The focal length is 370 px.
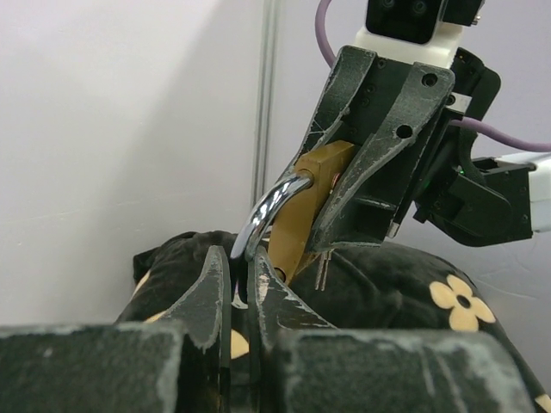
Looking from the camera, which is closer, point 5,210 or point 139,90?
point 5,210

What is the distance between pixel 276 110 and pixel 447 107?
0.78 meters

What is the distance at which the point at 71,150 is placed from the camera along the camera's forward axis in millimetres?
611

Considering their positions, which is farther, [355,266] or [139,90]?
[139,90]

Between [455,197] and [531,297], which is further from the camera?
[531,297]

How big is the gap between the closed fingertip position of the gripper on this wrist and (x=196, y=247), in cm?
50.5

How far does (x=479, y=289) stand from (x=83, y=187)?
30.13 inches

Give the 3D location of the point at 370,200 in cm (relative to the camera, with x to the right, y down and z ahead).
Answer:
(5.1, -0.3, 20.4)

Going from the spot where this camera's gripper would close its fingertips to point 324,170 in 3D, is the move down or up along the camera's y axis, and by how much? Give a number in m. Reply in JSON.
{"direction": "up", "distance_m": 0.034}

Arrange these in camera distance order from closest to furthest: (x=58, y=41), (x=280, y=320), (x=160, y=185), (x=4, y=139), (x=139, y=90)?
(x=280, y=320), (x=4, y=139), (x=58, y=41), (x=139, y=90), (x=160, y=185)

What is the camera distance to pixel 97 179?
66.0 cm

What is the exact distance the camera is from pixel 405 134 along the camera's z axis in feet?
0.64

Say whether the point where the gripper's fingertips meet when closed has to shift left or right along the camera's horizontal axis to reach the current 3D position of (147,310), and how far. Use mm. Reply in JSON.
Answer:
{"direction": "left", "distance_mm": 175}

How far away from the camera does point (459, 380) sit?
0.03 meters

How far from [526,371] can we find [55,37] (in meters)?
0.83

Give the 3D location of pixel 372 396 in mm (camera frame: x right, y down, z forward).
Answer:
(8, 16, 32)

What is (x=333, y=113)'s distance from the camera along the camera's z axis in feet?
0.66

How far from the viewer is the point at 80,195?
0.64 metres

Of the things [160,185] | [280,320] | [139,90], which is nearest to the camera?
[280,320]

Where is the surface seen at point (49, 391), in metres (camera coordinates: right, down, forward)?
(-0.019, 0.016, 0.030)

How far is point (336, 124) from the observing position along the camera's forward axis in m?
0.20

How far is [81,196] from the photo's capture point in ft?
2.10

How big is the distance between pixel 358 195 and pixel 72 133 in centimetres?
57.4

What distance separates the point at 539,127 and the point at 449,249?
26.2cm

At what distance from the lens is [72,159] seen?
616 millimetres

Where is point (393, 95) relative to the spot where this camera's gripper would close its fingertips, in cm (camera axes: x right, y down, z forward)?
(7.7, -8.0, 6.0)

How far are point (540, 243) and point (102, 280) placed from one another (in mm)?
801
